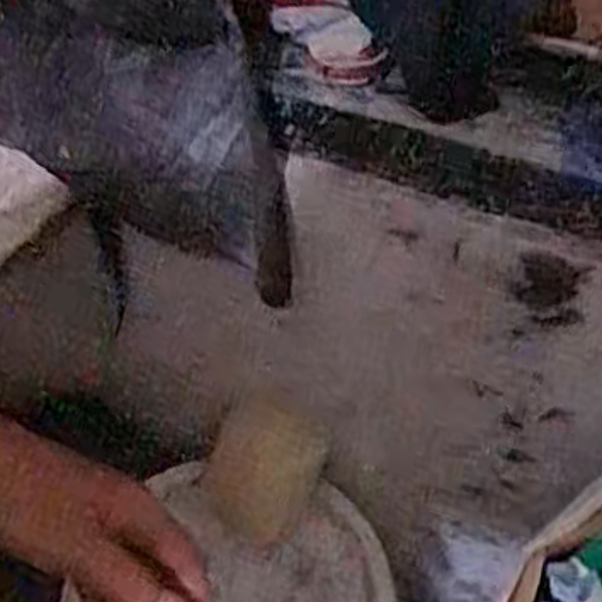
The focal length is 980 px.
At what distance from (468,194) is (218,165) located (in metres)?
0.202

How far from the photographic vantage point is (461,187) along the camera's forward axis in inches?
28.15

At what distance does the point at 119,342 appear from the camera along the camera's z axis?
0.872 meters

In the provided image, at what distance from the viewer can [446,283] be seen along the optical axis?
2.517 feet

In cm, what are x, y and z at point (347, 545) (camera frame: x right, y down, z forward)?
(4.6, 23.8, 96.7)

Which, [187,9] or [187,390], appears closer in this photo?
[187,9]

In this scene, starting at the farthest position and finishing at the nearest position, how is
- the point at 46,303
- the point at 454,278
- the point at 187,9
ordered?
the point at 46,303
the point at 454,278
the point at 187,9

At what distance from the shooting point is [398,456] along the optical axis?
0.992 meters

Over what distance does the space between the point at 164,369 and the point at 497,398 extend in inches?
11.76

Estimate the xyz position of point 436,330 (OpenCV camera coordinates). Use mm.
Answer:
(114, 25, 824)

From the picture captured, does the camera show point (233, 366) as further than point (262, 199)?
Yes

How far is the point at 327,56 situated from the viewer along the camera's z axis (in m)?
0.726

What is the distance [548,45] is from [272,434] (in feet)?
1.456

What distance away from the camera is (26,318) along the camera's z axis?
83.5 cm

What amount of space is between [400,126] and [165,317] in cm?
28.7

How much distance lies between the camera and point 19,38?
72.9cm

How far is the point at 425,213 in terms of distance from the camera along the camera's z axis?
2.400ft

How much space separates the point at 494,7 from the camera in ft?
2.336

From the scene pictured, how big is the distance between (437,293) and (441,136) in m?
0.139

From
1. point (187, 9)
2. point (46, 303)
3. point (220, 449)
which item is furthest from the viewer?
point (220, 449)

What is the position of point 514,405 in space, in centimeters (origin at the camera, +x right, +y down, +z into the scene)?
(18.4, 9.0, 84.6)

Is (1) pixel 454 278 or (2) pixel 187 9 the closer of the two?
(2) pixel 187 9

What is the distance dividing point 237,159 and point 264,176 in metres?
0.026
